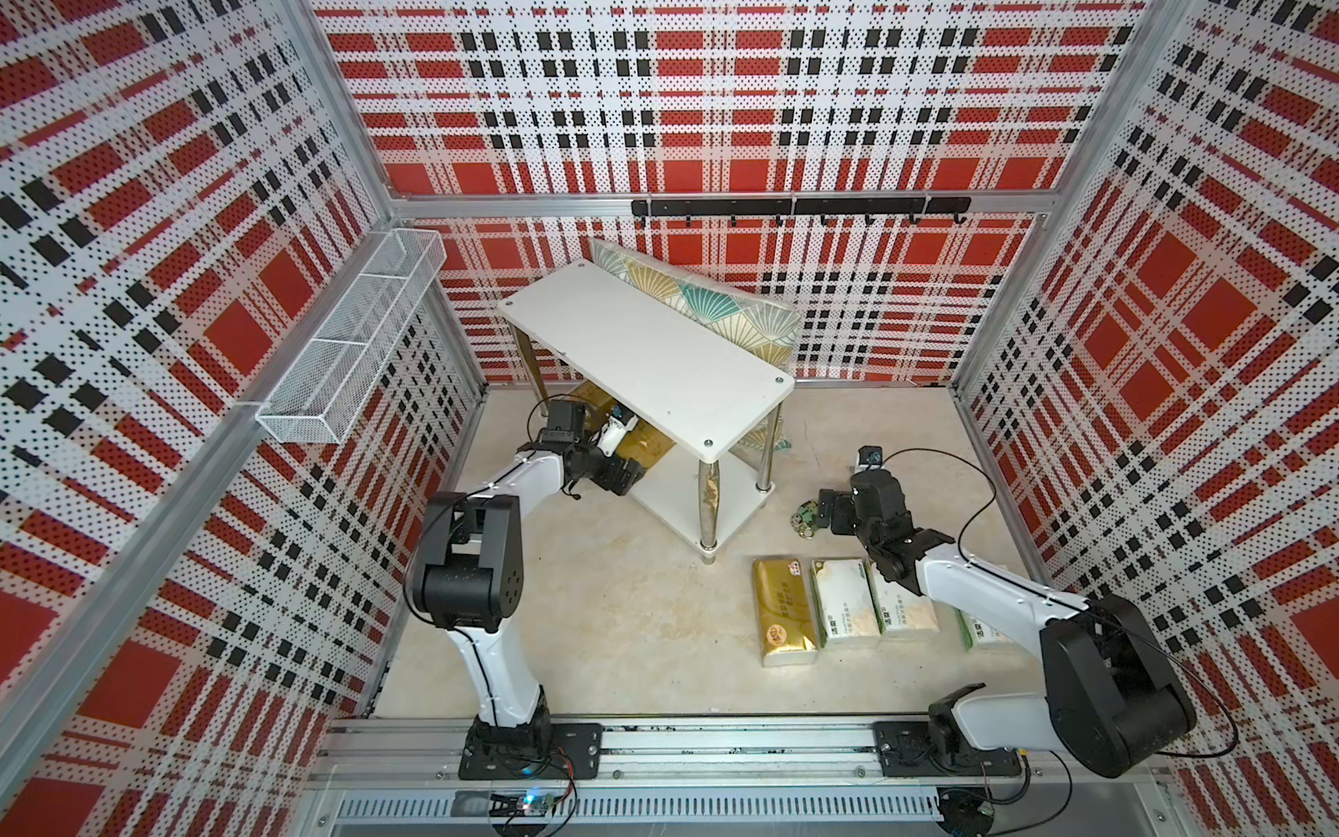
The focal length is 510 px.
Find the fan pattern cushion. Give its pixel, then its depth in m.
(770, 333), 0.812 m
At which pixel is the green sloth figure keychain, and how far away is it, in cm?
(805, 520), 98.8 cm
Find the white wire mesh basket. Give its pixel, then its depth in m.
(312, 404), 0.690 m
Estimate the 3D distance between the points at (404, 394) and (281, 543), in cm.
36.4
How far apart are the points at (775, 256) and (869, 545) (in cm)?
61.1
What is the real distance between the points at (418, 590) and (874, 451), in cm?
63.4
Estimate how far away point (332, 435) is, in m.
0.638
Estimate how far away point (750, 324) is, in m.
0.826
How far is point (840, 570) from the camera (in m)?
0.879
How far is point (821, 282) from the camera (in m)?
1.089
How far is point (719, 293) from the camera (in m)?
0.862
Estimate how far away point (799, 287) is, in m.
1.098
